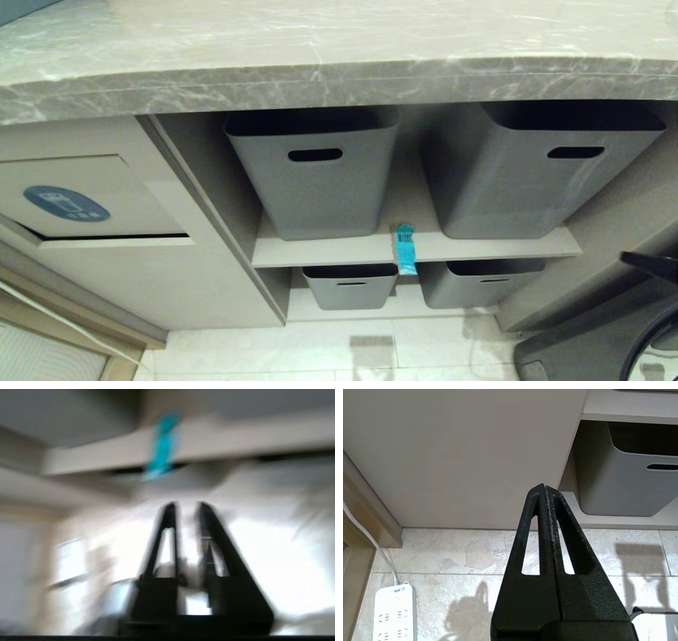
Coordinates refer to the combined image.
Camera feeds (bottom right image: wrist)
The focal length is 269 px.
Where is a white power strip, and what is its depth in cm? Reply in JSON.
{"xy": [395, 613], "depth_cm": 67.9}
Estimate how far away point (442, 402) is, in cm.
39.9
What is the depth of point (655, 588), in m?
0.774
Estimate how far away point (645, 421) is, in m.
0.459
